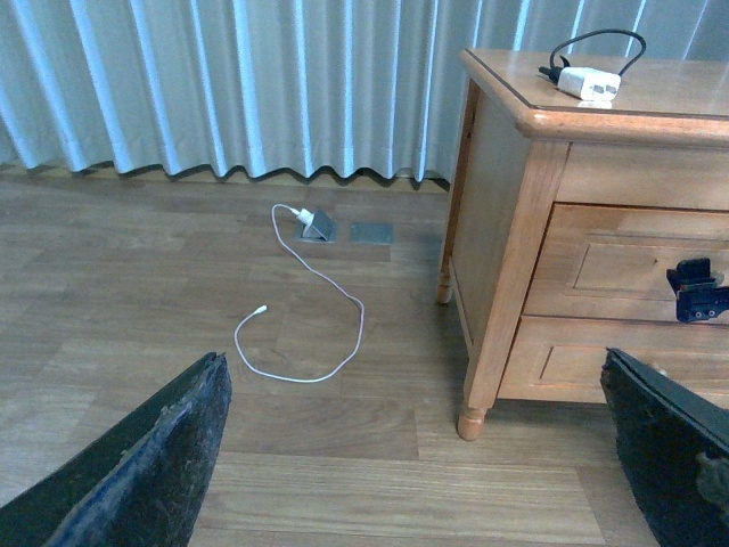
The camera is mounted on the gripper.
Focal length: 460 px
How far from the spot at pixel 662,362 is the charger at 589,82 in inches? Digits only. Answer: 15.0
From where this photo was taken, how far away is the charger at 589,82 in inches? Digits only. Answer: 16.8
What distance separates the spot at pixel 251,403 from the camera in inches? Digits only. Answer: 30.4
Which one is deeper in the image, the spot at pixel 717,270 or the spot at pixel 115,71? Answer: spot at pixel 115,71
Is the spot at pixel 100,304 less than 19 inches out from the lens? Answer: no
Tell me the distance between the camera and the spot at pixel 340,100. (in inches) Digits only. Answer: 56.2
